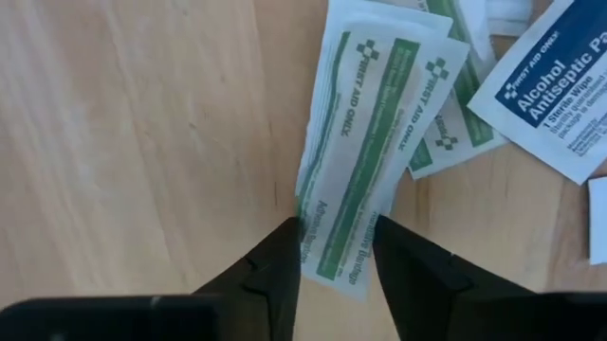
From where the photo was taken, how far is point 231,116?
99 mm

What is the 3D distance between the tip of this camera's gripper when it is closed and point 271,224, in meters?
0.023

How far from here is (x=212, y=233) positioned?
0.115 metres

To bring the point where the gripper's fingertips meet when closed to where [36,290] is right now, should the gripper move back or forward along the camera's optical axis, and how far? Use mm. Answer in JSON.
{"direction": "forward", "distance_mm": 22}

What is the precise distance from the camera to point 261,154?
103 millimetres

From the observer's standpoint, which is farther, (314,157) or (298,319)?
(298,319)

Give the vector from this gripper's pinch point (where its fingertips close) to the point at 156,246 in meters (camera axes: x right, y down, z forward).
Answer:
(-0.069, 0.010, 0.010)

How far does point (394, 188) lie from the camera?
0.103 m

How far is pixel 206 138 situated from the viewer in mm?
103

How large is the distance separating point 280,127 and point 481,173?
0.067 meters

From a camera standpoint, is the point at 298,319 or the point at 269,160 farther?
the point at 298,319

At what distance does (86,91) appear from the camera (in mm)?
101

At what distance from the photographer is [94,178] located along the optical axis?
0.365 feet

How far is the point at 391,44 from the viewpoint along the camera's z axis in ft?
0.285

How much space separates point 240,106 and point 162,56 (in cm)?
2.8

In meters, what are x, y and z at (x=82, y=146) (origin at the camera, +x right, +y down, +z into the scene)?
(-0.079, -0.009, 0.107)

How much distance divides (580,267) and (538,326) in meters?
0.096

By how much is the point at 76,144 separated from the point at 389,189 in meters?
0.110

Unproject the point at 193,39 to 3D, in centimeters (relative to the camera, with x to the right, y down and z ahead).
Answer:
(-3.4, -4.1, 9.2)

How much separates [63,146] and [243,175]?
0.066 m

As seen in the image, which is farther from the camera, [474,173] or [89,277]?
[89,277]

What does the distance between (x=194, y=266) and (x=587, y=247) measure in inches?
5.59

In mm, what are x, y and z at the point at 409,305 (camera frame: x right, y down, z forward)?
(26, 34, 77)

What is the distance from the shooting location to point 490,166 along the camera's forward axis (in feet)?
0.321

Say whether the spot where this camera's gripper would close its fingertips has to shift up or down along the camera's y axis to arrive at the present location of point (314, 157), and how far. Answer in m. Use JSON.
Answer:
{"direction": "up", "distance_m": 0.024}
